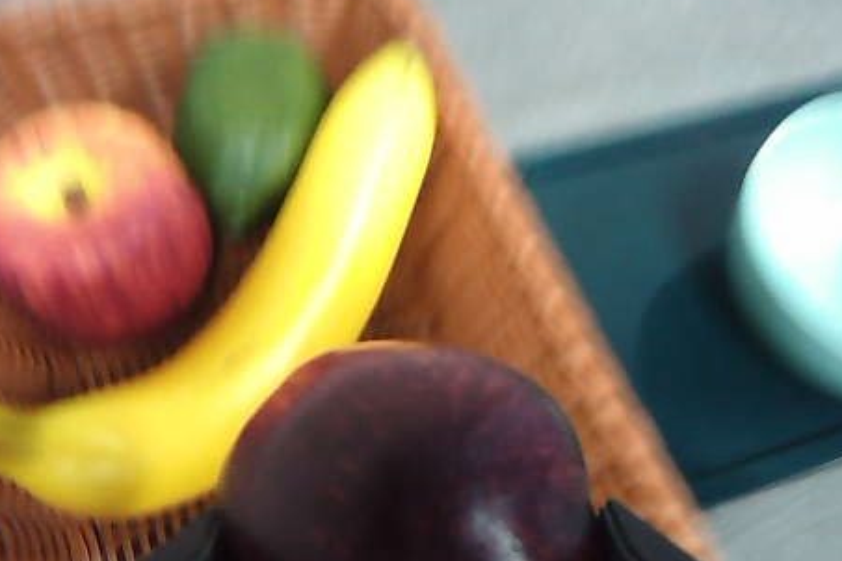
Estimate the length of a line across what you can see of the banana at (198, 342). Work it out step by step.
Physical size ≈ 16.0 cm
Endpoints: (16, 483), (426, 168)
Apparent size = sqrt((426 - 16)^2 + (483 - 168)^2) = 517 px
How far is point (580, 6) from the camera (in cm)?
41.6
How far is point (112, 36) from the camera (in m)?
0.311
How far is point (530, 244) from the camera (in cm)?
27.6
